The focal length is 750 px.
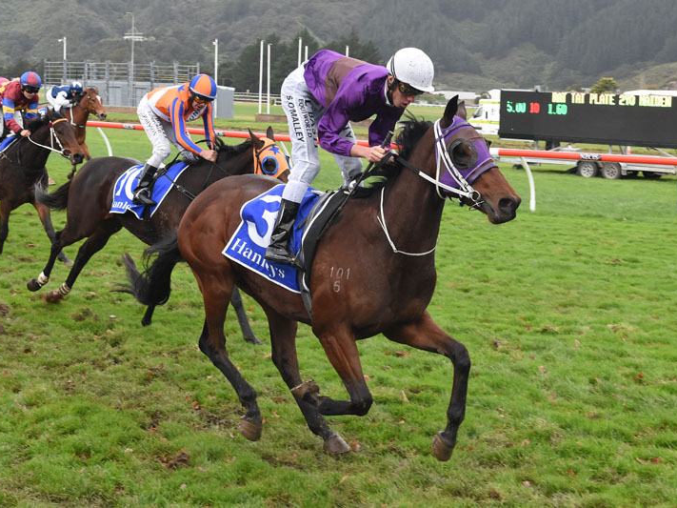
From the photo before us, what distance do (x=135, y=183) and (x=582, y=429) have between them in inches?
167

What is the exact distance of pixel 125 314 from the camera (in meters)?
6.96

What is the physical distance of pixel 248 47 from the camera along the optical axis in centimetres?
7614

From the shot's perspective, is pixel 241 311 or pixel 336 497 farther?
pixel 241 311

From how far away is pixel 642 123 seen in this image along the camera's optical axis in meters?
21.7

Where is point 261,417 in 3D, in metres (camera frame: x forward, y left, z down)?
(4.48, 0.46, 0.98)

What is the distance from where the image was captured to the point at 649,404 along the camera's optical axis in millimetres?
4994

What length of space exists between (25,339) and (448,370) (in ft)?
11.3

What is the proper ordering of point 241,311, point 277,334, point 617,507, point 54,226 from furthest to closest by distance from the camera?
point 54,226 → point 241,311 → point 277,334 → point 617,507

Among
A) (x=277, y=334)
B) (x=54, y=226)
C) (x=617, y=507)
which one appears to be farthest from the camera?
(x=54, y=226)

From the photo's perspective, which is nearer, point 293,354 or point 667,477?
point 667,477

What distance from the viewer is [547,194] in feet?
54.8

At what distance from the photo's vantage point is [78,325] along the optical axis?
656 cm

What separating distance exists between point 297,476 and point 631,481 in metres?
1.75

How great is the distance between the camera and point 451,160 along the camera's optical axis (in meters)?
3.66

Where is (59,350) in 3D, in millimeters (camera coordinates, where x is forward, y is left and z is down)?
(5943, 2230, 769)

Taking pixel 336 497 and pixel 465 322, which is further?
pixel 465 322

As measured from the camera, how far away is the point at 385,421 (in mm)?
4765

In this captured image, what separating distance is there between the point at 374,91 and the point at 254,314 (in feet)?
12.1

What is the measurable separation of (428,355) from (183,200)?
8.20 ft

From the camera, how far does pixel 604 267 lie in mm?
9227

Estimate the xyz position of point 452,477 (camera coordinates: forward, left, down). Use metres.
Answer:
(4.01, -0.61, 1.19)

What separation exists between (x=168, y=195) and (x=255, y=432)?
2927 mm
